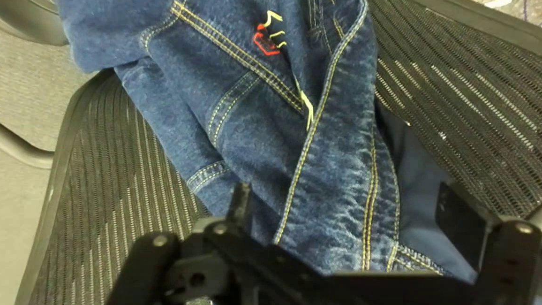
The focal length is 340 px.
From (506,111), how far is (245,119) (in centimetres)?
19.1

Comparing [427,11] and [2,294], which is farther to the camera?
[2,294]

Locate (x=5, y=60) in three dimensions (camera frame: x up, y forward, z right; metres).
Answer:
(0.263, 0.993, -0.758)

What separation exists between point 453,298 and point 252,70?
22.9 centimetres

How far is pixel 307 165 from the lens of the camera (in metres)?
0.227

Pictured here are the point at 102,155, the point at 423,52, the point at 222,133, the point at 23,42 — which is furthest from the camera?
the point at 23,42

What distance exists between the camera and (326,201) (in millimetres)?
223

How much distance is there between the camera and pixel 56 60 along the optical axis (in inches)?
40.25

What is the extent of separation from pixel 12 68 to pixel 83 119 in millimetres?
811

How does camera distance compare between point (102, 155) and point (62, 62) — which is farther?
point (62, 62)

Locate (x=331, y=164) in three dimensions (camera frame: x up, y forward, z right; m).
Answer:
(-0.008, 0.225, 0.040)

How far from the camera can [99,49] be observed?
33.7 cm

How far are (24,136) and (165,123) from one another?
42.80 inches

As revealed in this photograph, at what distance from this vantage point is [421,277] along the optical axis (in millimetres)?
94

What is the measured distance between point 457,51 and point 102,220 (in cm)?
37.1

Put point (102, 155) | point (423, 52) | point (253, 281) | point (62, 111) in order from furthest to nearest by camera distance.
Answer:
point (62, 111), point (102, 155), point (423, 52), point (253, 281)

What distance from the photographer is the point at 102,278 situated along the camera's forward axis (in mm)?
335

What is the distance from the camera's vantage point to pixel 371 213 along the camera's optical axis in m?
0.225

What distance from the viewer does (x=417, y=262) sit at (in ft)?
0.773

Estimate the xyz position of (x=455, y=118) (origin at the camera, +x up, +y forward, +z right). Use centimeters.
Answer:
(2.6, 26.3, 14.3)

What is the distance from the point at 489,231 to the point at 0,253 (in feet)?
5.827

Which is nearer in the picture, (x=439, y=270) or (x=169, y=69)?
(x=439, y=270)

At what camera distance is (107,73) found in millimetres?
476
